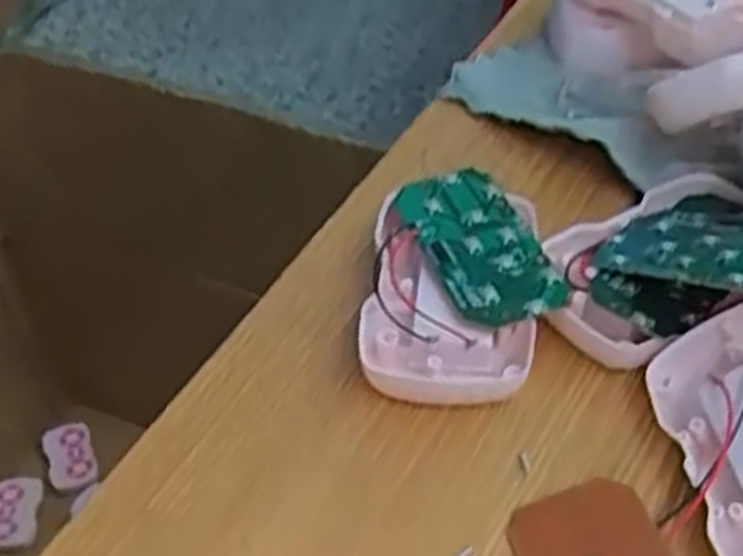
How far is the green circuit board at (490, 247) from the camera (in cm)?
33.5
